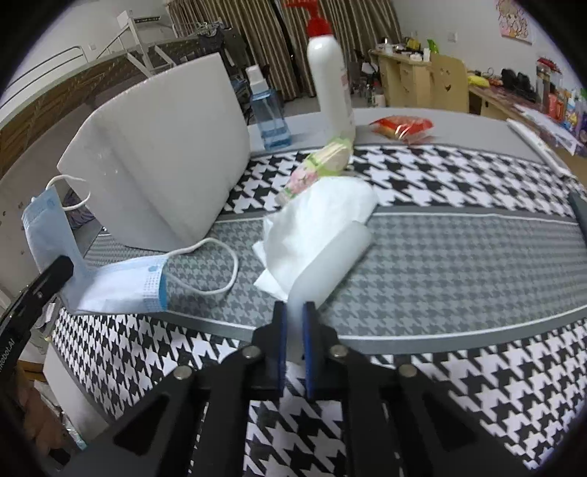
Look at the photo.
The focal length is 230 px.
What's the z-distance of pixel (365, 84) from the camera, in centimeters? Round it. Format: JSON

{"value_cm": 225}

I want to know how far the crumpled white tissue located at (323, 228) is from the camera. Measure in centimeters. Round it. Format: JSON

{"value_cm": 16}

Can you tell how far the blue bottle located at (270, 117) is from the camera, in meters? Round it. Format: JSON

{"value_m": 0.27}

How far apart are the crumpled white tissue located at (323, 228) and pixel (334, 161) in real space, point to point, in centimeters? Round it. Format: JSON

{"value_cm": 7}

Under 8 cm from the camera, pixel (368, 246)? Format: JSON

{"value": false}

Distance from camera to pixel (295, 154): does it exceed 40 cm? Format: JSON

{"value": false}

